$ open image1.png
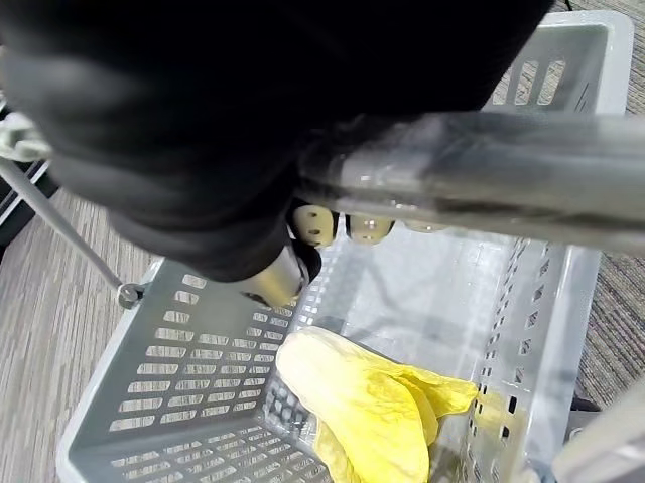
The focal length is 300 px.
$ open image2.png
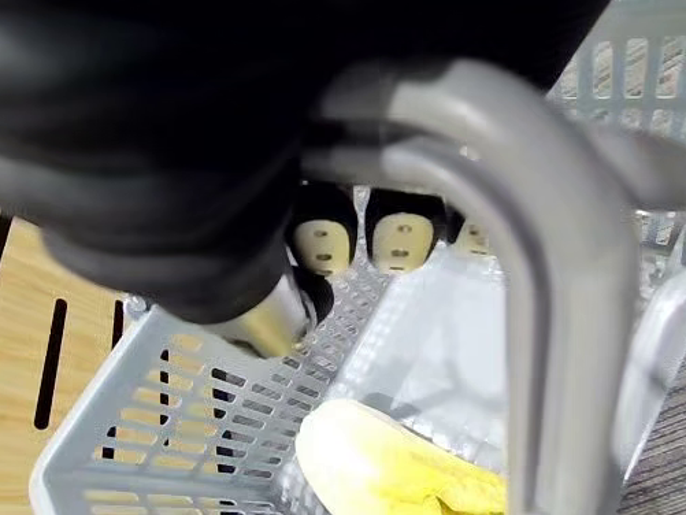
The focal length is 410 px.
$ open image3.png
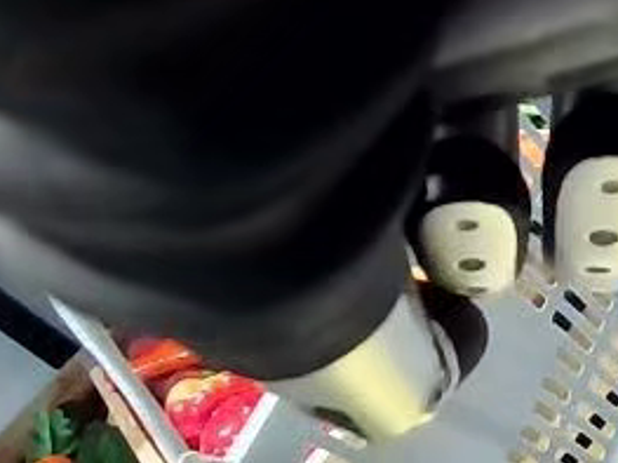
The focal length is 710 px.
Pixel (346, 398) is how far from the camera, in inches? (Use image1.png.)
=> 11.1 inches
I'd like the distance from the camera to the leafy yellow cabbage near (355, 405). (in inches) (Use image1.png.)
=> 10.9 inches
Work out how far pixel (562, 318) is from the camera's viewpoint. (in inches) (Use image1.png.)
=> 5.0 inches
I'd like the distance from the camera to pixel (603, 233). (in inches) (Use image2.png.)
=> 2.1 inches
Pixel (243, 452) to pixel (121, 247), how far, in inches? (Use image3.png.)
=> 7.7 inches
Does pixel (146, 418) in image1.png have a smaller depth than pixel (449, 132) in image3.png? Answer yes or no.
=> no
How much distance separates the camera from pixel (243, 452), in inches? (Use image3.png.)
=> 9.7 inches
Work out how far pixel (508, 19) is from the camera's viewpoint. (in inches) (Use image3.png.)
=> 2.5 inches
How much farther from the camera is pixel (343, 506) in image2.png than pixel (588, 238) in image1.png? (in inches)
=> 10.3 inches
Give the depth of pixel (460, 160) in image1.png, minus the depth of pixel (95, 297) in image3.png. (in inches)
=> -0.9 inches
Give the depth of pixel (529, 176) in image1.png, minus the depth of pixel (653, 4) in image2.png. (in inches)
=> -6.4 inches
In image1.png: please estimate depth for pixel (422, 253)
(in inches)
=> 13.8 inches
